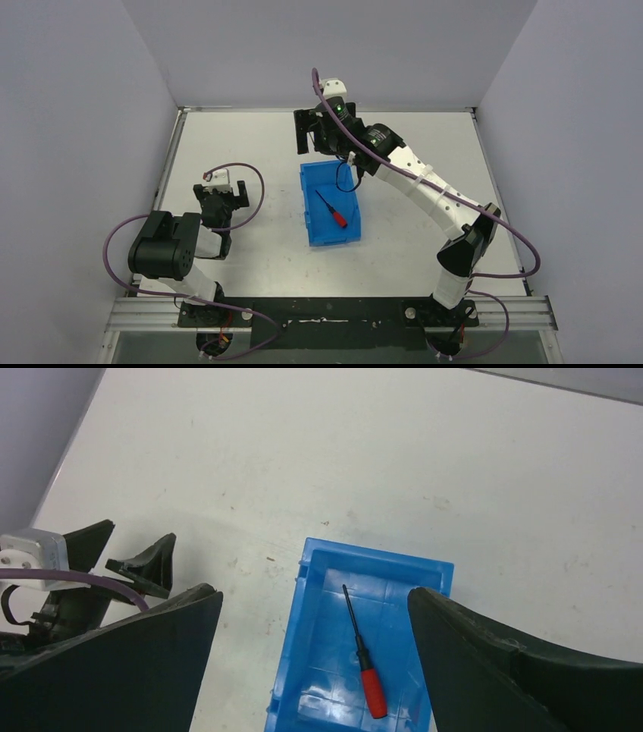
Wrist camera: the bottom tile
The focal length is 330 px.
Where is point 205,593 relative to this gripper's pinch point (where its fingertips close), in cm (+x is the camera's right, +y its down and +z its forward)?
(-4.3, 0.0, -1.6)

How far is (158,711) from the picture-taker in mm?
94

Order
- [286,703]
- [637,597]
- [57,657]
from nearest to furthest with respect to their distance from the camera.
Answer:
[57,657] < [286,703] < [637,597]

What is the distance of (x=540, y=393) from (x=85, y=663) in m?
0.575

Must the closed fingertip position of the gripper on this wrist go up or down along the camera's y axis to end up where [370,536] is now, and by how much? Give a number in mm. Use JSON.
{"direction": "up", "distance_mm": 36}

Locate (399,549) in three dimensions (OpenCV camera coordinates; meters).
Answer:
(0.108, -0.001, 0.442)

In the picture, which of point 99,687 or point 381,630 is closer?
point 99,687

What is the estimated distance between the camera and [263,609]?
17.73 inches

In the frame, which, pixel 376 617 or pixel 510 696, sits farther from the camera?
pixel 376 617

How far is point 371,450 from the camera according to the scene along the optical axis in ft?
1.541

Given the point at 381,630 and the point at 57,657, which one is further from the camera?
the point at 381,630

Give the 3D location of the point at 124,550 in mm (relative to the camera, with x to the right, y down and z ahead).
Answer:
(-294, 0, 495)

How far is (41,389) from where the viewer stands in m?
0.515

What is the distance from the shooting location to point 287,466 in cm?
48.4

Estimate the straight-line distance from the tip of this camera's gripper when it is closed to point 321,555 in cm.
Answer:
21.6

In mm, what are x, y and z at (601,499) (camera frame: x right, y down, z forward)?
(364, -65, 418)

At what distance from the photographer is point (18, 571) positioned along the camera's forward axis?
0.860 ft

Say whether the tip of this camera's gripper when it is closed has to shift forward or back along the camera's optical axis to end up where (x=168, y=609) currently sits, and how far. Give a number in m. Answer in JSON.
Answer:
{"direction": "back", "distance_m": 0.044}

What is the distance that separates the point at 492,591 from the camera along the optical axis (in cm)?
41.7

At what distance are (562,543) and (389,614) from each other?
0.780 feet

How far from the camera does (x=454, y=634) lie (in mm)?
100

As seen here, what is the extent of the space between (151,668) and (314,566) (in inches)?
10.89

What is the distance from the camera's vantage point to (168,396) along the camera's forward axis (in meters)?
0.531

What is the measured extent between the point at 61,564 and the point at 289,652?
0.225m

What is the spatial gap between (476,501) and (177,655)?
432 millimetres

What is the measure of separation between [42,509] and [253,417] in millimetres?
376

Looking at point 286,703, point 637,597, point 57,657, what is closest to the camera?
point 57,657
